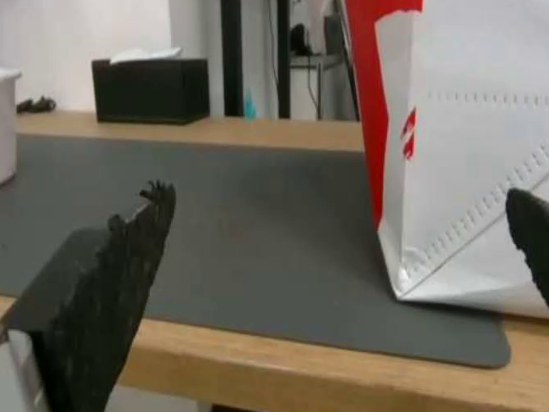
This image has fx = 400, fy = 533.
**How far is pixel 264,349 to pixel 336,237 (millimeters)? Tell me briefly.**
About 135 mm apart.

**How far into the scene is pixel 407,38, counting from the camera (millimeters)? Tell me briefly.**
I'd estimate 235 mm.

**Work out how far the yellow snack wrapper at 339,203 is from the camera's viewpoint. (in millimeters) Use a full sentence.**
I can't answer that: there isn't a yellow snack wrapper in the photo.

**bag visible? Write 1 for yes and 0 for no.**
1

